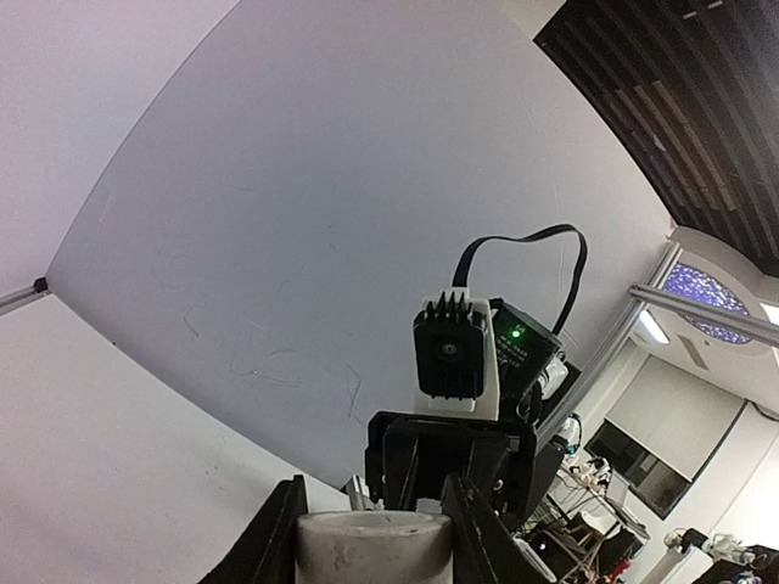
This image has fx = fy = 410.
**In a straight line, how far is the white fitting located at <345, 546> from the fingertips?
1. 3.6cm
2. 2.2cm
3. 9.3cm
4. 5.7cm**
2

